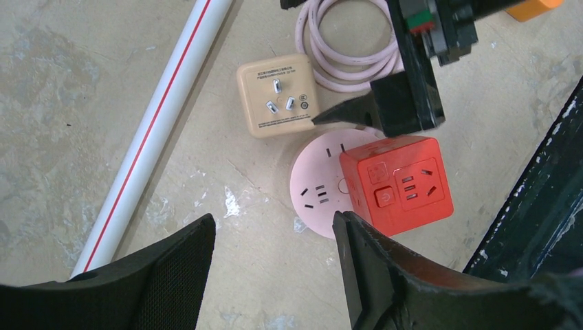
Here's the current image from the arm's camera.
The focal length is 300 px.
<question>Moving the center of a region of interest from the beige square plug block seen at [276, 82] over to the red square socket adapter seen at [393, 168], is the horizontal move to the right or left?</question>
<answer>right</answer>
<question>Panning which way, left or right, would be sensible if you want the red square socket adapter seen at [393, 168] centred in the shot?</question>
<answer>right</answer>
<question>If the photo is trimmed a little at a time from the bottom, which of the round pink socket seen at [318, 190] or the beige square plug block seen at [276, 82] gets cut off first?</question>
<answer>the round pink socket</answer>
